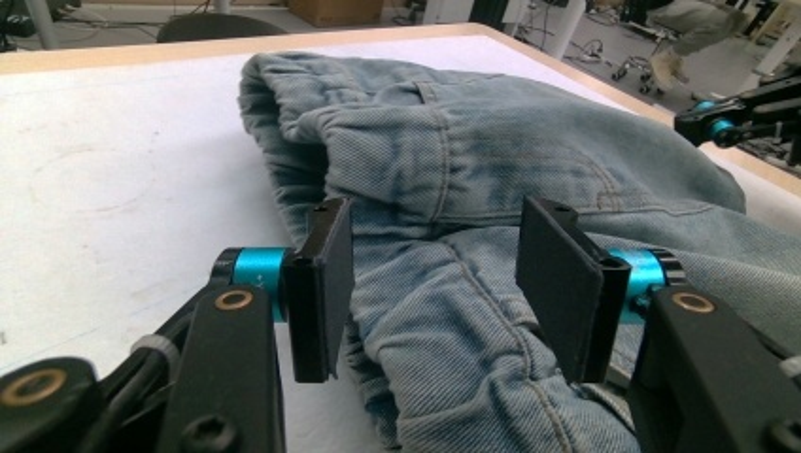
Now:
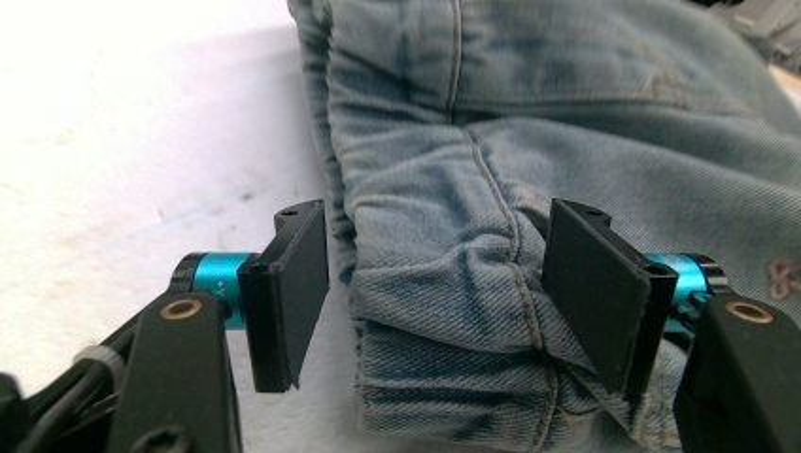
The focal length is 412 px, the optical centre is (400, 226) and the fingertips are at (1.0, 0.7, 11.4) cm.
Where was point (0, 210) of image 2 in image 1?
[82, 267]
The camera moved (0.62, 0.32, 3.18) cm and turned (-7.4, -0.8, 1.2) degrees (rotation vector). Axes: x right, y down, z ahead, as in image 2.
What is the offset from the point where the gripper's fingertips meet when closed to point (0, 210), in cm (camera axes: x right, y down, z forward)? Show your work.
Match in image 1: (82, 267)
Lens distortion: small
With the camera's turn undone = (82, 267) rotated by (7.4, 0.8, -1.2) degrees = (93, 220)
Parallax in x = 93 - 0 = 93 px
Pixels from centre = 93 - 400 = -307 px
Depth = (focal length * move right - pixels from centre * move ahead) / parallax = (412 * 0.62 - (-307) * 3.18) / 93 = (255.44 - (-976.26)) / 93 = 1231.7 / 93 = 13.2 cm
Right of the camera = (x - centre x) * depth / focal length = (0 - 400) * 13.2 / 412 = -12.8 cm
Down from the camera = (y - centre y) * depth / focal length = (210 - 226) * 13.2 / 412 = -0.5 cm
Offset = (right, down, depth) - fingertips = (-12.8, -0.5, 13.2) - (1.0, 0.7, 11.4) = (-13.8, -1.2, 1.8) cm
Is that point where the fingertips would close? no
